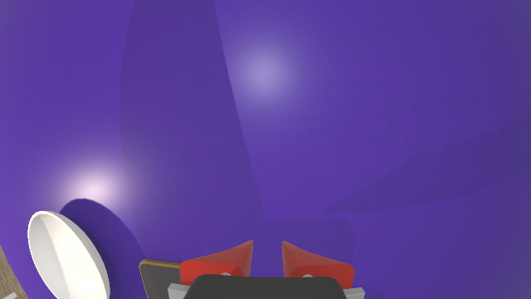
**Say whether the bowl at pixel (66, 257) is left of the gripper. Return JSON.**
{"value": true}

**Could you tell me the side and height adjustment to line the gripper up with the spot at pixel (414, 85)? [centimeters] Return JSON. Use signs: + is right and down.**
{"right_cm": 14, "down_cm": -12}

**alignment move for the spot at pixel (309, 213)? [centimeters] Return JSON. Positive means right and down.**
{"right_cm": 4, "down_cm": -1}

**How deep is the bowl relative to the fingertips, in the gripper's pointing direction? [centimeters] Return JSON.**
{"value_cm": 5}

